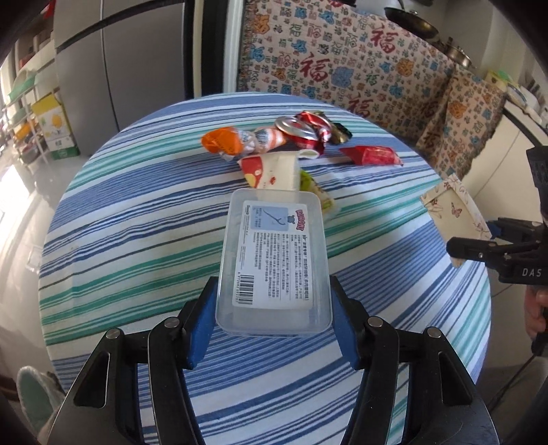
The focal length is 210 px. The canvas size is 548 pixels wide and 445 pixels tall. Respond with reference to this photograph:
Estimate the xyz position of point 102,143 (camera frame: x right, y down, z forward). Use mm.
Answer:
(-937, -456, 808)

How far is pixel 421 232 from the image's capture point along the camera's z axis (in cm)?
22.2

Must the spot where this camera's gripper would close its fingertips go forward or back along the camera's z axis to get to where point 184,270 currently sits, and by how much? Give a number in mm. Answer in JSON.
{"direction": "forward", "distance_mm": 25}

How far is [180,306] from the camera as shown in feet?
0.46

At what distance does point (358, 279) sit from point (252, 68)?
33.30 inches

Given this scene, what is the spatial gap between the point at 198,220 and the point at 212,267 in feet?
0.16

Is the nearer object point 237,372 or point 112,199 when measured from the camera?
point 237,372

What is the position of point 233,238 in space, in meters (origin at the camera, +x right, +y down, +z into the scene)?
(-0.020, 0.006, 0.105)

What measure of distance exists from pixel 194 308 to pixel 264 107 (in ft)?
1.24

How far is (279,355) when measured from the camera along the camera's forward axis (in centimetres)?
12.9

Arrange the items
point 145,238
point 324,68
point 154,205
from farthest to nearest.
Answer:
point 324,68
point 154,205
point 145,238

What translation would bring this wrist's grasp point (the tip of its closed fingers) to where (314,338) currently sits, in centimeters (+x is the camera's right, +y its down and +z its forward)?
(3.1, 4.8, 0.8)

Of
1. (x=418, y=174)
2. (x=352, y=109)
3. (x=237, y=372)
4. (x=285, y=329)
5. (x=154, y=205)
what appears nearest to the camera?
(x=285, y=329)

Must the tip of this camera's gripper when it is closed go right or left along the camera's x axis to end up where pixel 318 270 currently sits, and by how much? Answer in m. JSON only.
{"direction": "right", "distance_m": 0.023}

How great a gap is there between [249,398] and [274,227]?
11.8cm

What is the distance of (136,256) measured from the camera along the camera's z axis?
15.4cm

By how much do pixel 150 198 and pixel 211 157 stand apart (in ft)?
0.30

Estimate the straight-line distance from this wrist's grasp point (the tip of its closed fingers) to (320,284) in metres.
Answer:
0.04

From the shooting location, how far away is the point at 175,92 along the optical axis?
67.0 cm

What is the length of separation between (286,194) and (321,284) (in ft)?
0.18

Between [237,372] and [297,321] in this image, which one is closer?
[297,321]

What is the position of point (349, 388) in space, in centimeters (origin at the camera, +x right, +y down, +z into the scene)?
(5.8, 12.3, 11.6)

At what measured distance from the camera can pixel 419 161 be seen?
0.35 m

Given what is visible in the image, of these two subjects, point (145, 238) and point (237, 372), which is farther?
point (145, 238)

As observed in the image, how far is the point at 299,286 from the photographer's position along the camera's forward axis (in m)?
0.10

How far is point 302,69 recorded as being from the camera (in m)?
0.66

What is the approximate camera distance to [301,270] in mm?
100
